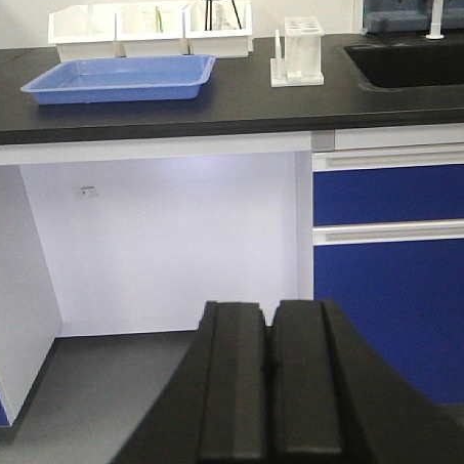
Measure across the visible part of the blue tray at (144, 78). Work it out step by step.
Real span ~ 33.0 cm
Endpoints: (27, 83), (209, 76)
Span in the image = sqrt((209 - 27)**2 + (83 - 76)**2) = 182 px
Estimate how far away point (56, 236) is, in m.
1.310
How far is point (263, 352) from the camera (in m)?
0.096
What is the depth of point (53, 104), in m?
0.905
